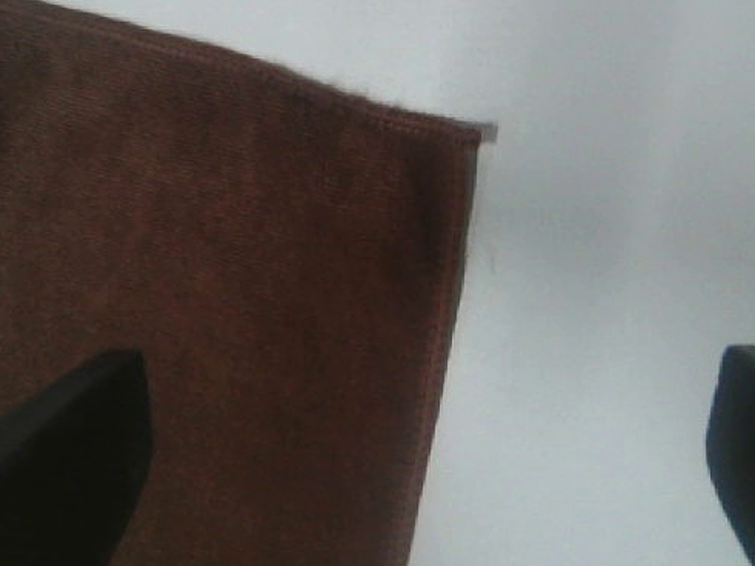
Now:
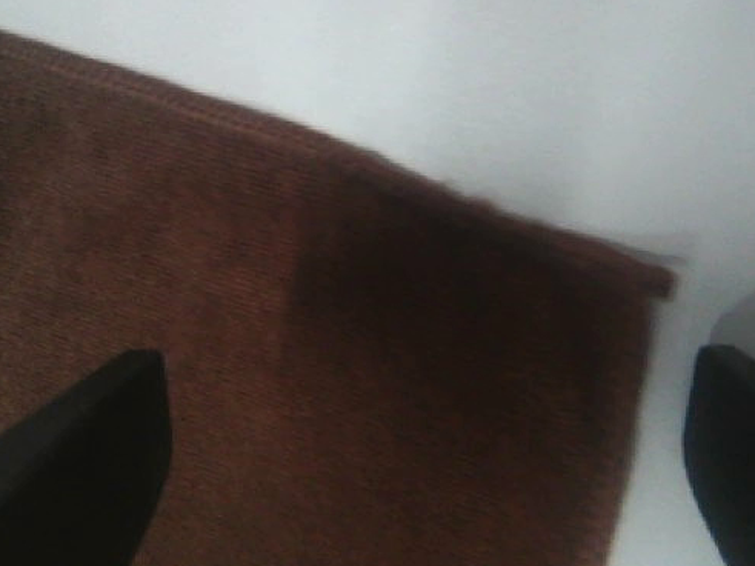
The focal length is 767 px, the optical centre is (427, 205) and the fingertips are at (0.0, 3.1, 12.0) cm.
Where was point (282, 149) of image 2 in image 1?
[213, 67]
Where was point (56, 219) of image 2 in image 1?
[44, 135]
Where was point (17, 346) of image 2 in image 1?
[13, 241]
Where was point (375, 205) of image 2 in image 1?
[282, 103]
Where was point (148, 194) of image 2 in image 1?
[114, 110]
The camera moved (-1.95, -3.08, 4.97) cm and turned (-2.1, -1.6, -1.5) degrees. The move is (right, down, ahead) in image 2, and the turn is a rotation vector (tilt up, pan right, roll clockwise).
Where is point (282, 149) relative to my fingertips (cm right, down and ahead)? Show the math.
In image 1: (213, 67)
Lens distortion: small
With the camera's turn undone = (213, 67) rotated by (2.1, 1.6, 1.5) degrees = (238, 34)
Disparity in y = 34 − 149 = -115 px
Pixels from centre = 34 − 205 = -171 px
Depth = (focal length × move down − pixels from centre × move ahead) / disparity = (767 × (-3.08) − (-171) × 4.97) / (-115) = (-2362.36 − (-849.87)) / (-115) = -1512.49 / (-115) = 13.2 cm
Right of the camera = (x − centre x) × depth / focal length = (282 − 427) × 13.2 / 767 = -2.5 cm
Down from the camera = (y − centre y) × depth / focal length = (149 − 205) × 13.2 / 767 = -1.0 cm
From the fingertips = (right, down, depth) − fingertips = (-2.5, -1.0, 13.2) − (0.0, 3.1, 12.0) = (-2.5, -4.1, 1.2) cm
Between the fingers? no
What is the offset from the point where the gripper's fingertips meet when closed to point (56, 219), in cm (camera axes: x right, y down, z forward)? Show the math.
In image 1: (44, 135)
Lens distortion: small
With the camera's turn undone = (44, 135) rotated by (2.1, 1.6, 1.5) degrees = (71, 98)
Disparity in y = 98 − 219 = -121 px
Pixels from centre = 98 − 205 = -107 px
Depth = (focal length × move down − pixels from centre × move ahead) / disparity = (767 × (-3.08) − (-107) × 4.97) / (-121) = (-2362.36 − (-531.79)) / (-121) = -1830.57 / (-121) = 15.1 cm
Right of the camera = (x − centre x) × depth / focal length = (56 − 427) × 15.1 / 767 = -7.3 cm
Down from the camera = (y − centre y) × depth / focal length = (219 − 205) × 15.1 / 767 = 0.3 cm
From the fingertips = (right, down, depth) − fingertips = (-7.3, 0.3, 15.1) − (0.0, 3.1, 12.0) = (-7.3, -2.8, 3.1) cm
Between the fingers? no
